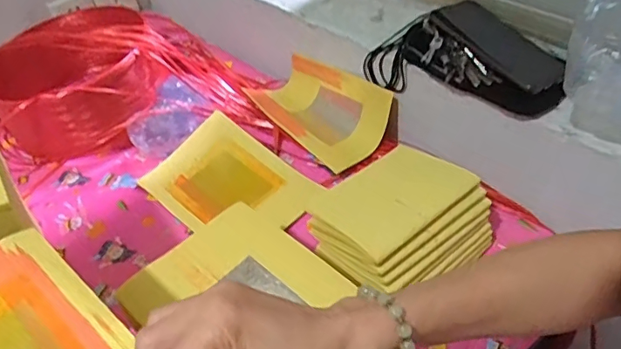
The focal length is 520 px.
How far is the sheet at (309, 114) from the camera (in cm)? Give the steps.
Edges: (291, 56), (384, 134)
Actual span ≈ 18.4 cm
Span in the image = √((384 − 291)² + (134 − 56)²) = 121 px
Depth = focal length × actual span / span in the image = 520 × 18.4 / 121 = 79.1 cm
